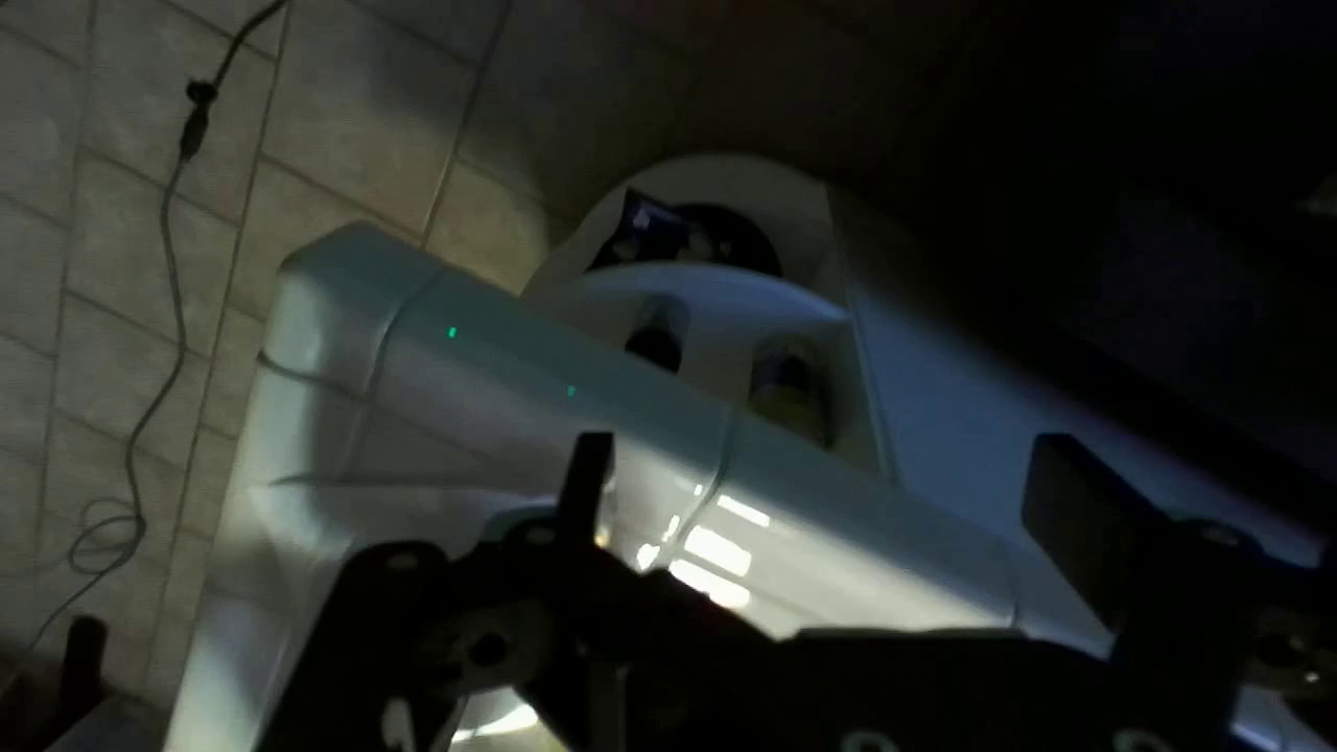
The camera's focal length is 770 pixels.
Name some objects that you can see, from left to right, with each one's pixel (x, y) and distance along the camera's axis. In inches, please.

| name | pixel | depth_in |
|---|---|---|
| black round object | [658, 347] | 22.2 |
| dark bottle | [659, 332] | 22.8 |
| white corner shelf | [732, 311] | 25.2 |
| black round object | [739, 241] | 32.8 |
| dark bottle | [789, 386] | 22.5 |
| white corner shelf | [789, 206] | 37.3 |

